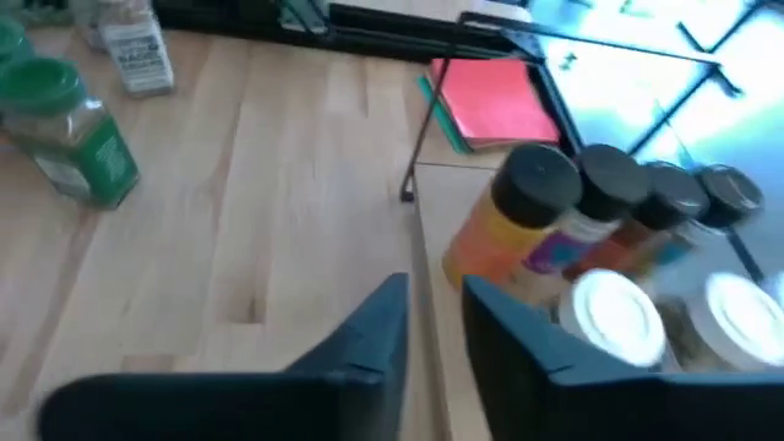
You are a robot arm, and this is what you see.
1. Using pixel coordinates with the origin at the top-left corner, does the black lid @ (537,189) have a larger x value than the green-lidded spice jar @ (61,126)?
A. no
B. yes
B.
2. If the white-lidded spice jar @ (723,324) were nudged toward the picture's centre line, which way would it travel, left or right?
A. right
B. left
B.
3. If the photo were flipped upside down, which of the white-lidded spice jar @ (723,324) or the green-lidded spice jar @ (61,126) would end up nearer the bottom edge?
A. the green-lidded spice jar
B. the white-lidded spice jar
A.
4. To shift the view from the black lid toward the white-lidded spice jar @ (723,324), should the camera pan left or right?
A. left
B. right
B.
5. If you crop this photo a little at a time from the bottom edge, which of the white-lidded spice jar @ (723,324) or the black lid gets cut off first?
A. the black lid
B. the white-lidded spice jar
B.
